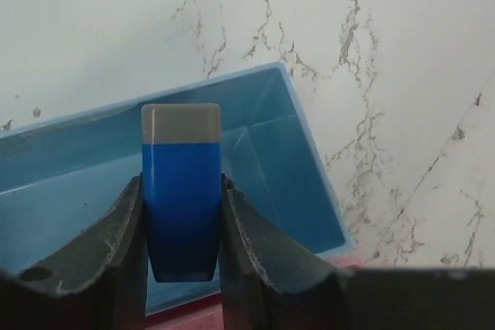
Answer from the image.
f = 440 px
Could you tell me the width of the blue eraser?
~0.8 inches.
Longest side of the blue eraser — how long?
~2.0 inches.
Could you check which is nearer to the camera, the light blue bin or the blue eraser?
The blue eraser.
